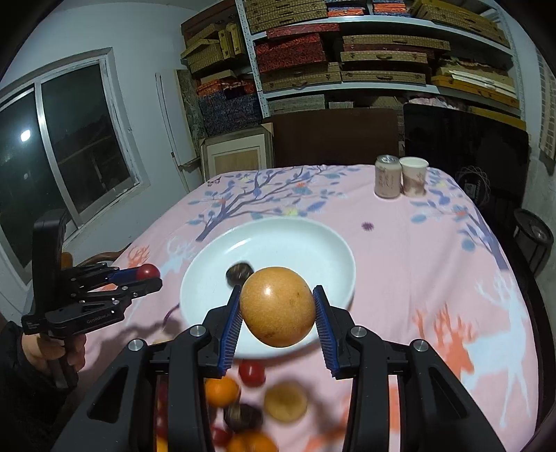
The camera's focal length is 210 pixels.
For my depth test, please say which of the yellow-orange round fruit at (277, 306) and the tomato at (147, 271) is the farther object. The tomato, I'd say.
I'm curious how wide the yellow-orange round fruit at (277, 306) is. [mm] 37 mm, roughly.
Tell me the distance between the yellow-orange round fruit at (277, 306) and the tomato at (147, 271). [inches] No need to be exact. I'd say 8 in.
